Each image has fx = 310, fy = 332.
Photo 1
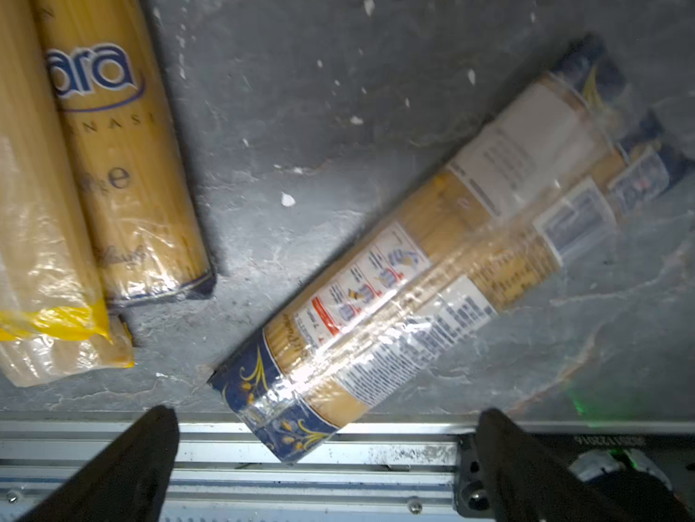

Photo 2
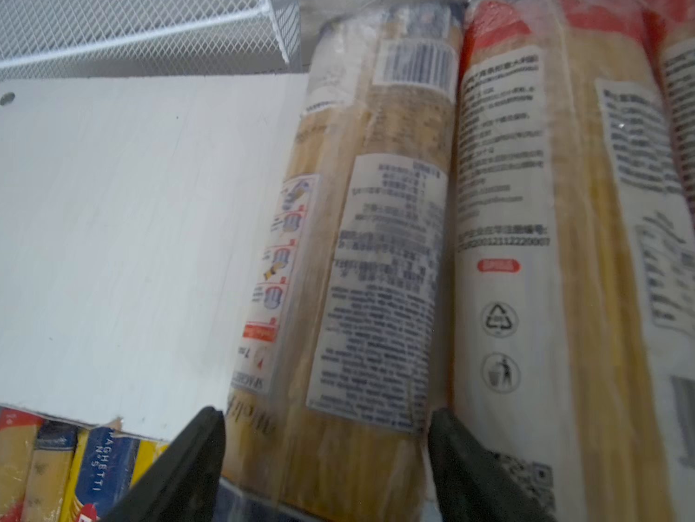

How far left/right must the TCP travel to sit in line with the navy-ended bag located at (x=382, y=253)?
Right: 22 millimeters.
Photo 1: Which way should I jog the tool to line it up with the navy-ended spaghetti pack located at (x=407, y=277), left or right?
Right.
